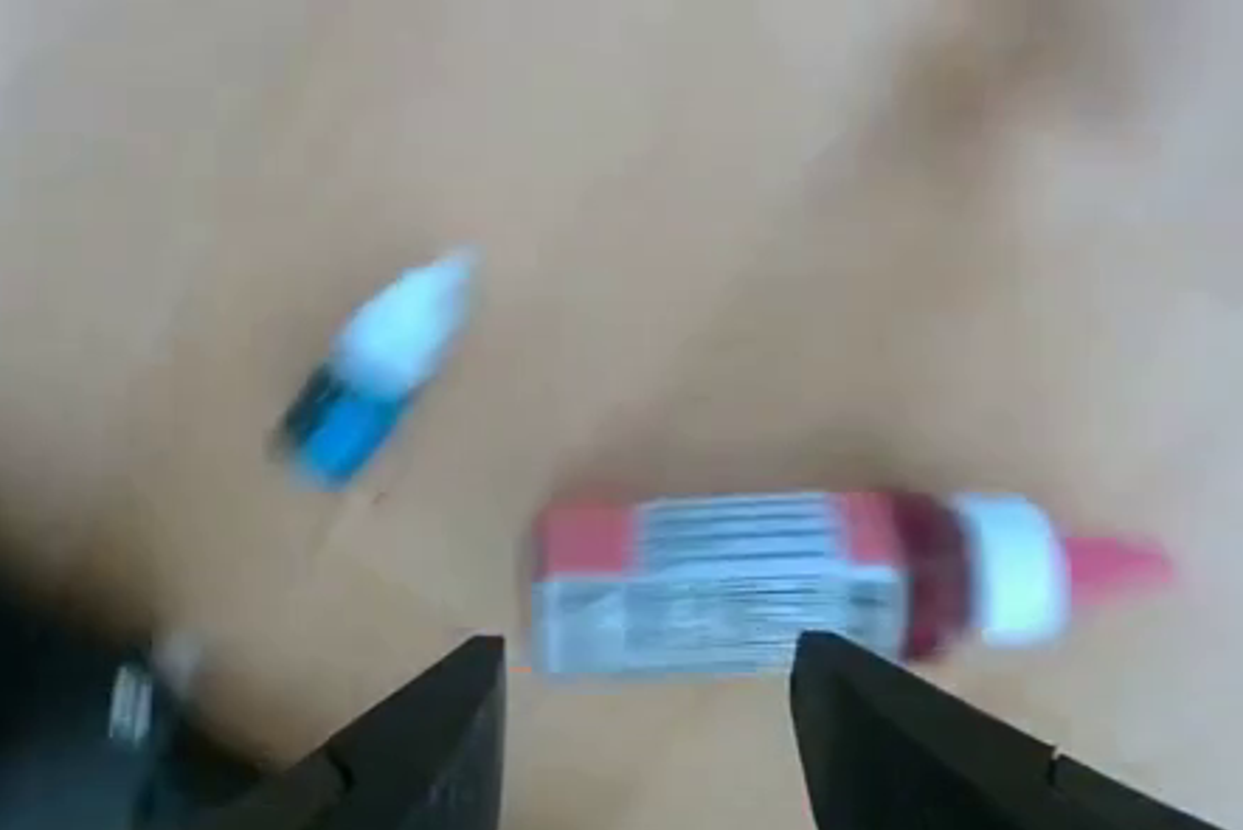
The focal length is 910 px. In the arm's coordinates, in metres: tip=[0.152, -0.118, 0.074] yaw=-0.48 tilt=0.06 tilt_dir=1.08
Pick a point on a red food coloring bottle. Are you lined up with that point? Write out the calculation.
Red food coloring bottle: at (726, 583)
Going straight down, the gripper lands at: (590, 485)
Gap right in the image ~ 0.024 m
Gap up in the image ~ -0.012 m
Image right, in the arm's axes = (cos(yaw), sin(yaw)) = (cos(-0.48), sin(-0.48)) = (0.887, -0.462)
Image up, in the arm's axes = (-sin(yaw), cos(yaw)) = (0.462, 0.887)
Move = gap right * image right + gap up * image up = 0.024 * (0.887, -0.462) + (-0.012) * (0.462, 0.887) = (0.016, -0.022) m
New position = tip + move = (0.152, -0.118) + (0.016, -0.022) = (0.168, -0.140) m
Distance to move = sqrt(0.016**2 + (-0.022)**2) = 0.027 m
Lined up (within 0.02 m)? 0.027 >= 0.02, so no
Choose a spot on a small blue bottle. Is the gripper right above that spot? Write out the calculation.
Small blue bottle: at (369, 375)
Going straight down, the gripper lands at: (590, 485)
Gap right in the image ~ -0.044 m
Gap up in the image ~ 0.024 m
Image right, in the arm's axes = (cos(yaw), sin(yaw)) = (cos(-0.48), sin(-0.48)) = (0.887, -0.462)
Image up, in the arm's axes = (-sin(yaw), cos(yaw)) = (0.462, 0.887)
Move = gap right * image right + gap up * image up = -0.044 * (0.887, -0.462) + 0.024 * (0.462, 0.887) = (-0.028, 0.042) m
New position = tip + move = (0.152, -0.118) + (-0.028, 0.042) = (0.124, -0.076) m
Distance to move = sqrt((-0.028)**2 + 0.042**2) = 0.050 m
Lined up (within 0.02 m)? 0.050 >= 0.02, so no
